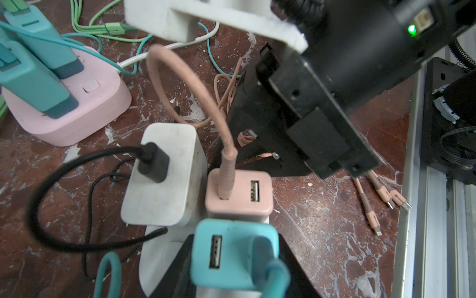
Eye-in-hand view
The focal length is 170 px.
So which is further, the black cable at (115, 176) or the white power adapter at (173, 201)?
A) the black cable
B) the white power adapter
A) the black cable
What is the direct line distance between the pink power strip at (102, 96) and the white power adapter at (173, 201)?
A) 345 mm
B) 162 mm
B) 162 mm
